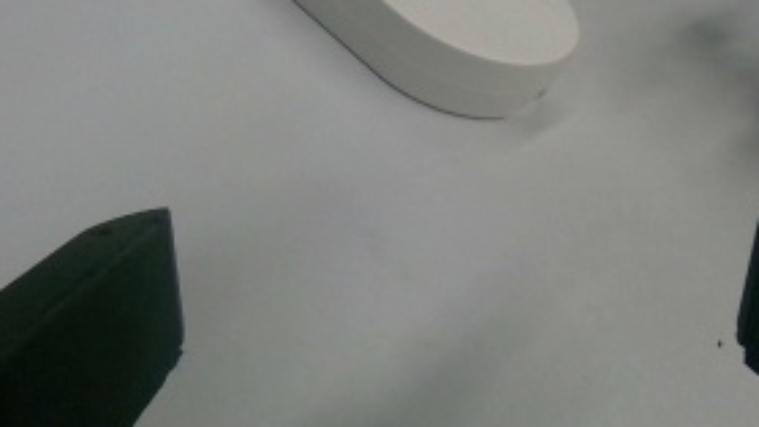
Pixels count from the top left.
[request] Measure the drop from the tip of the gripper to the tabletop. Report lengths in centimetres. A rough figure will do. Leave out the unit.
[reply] 7
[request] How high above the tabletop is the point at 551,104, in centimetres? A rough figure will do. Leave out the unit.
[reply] 0
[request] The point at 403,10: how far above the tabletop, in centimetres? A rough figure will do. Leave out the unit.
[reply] 3
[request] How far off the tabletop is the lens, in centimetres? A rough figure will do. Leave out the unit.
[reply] 15
